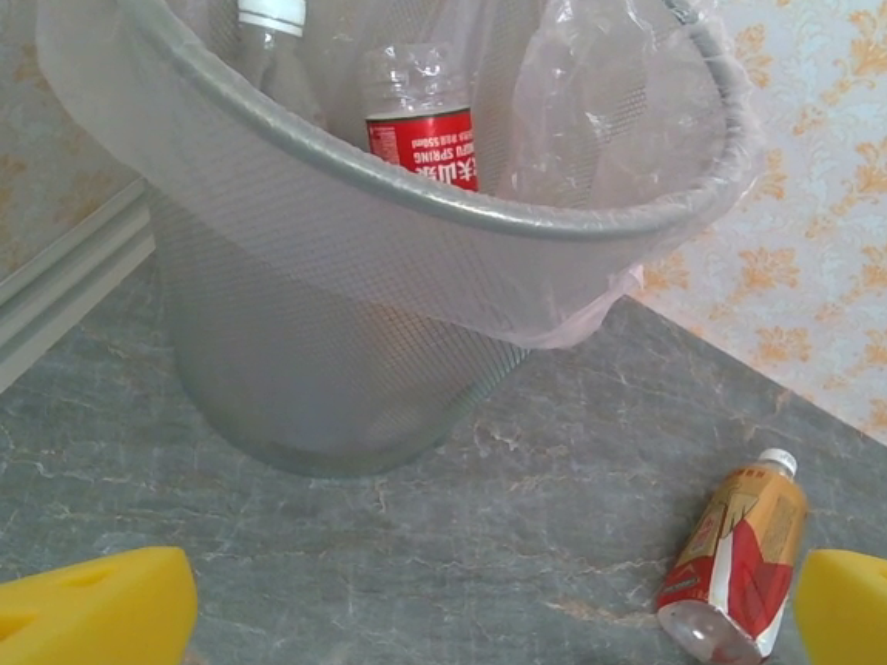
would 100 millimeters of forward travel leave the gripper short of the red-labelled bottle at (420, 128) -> Yes.
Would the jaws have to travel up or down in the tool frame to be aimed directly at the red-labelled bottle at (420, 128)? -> up
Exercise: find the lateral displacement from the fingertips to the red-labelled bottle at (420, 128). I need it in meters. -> 0.044 to the left
